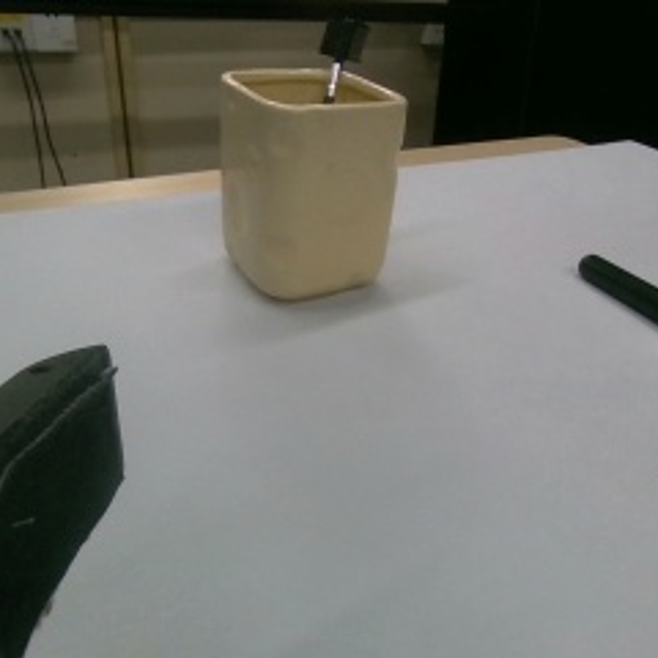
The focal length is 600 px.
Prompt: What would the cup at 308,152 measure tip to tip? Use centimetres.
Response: about 13.4 cm

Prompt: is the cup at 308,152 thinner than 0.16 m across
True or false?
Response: true

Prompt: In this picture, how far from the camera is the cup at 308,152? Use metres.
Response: about 0.284 m

